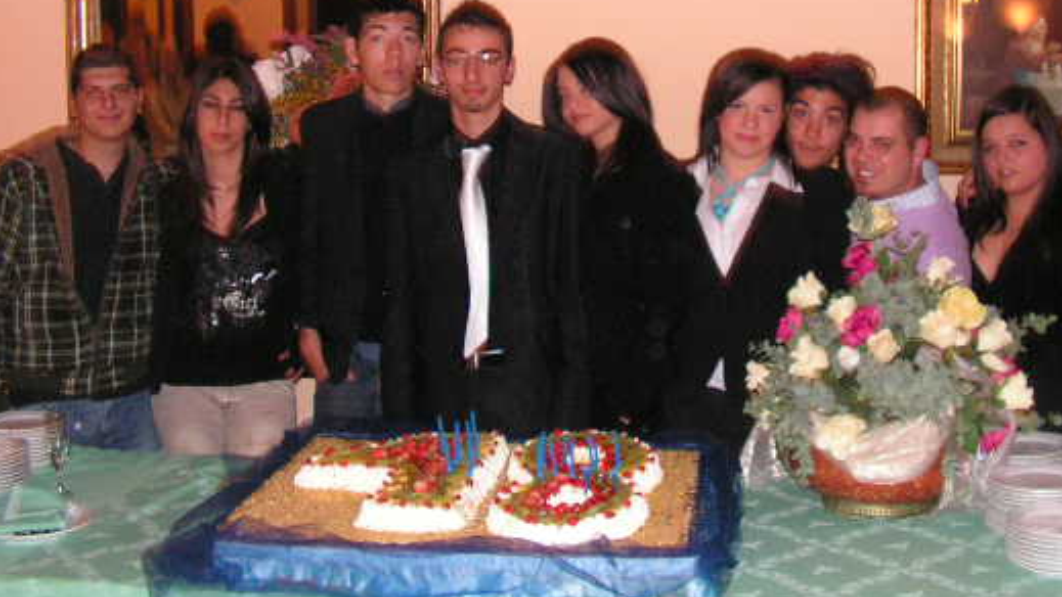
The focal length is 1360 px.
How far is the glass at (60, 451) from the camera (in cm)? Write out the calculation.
Endpoints: (57, 414), (62, 498)
Real size: about 16.8 cm
Size in the image = sqrt((62 - 57)^2 + (498 - 414)^2) = 84 px
Distance from the camera = focal length * real size / size in the image = 1360 * 16.8 / 84 = 272.0 cm
